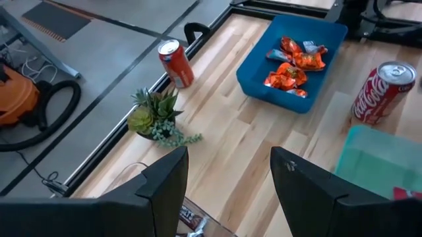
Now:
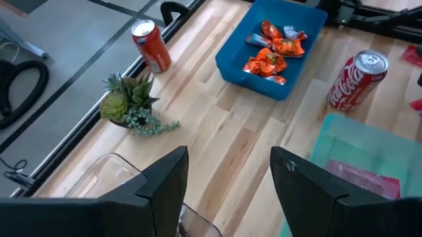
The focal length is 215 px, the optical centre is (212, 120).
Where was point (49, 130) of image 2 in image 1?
[78, 143]
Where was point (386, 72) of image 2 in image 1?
[413, 82]
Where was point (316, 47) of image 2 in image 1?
[338, 59]
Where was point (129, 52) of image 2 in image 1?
[153, 71]
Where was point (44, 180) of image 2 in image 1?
[76, 187]
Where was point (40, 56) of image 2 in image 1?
[74, 76]
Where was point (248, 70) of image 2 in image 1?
[269, 84]
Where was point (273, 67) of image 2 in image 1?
[294, 81]
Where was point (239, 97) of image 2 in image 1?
[260, 110]
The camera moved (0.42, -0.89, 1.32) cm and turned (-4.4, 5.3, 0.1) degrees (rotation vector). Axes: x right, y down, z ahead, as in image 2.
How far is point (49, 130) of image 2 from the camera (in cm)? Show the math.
Match in image 1: (78, 143)
Lens distortion: small
Without the rotation = (78, 143) rotated by (4.4, -5.3, -0.1) degrees = (49, 128)
Disparity in y = 128 - 130 = -2 px, too small to triangulate
Depth ~ 156.6 cm
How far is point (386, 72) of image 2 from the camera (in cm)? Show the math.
Match in image 1: (413, 82)
Lens distortion: small
Without the rotation = (413, 82) rotated by (4.4, -5.3, -0.1) degrees = (381, 68)
Disparity in x = 381 - 386 = -5 px, too small to triangulate
Depth ~ 35.8 cm
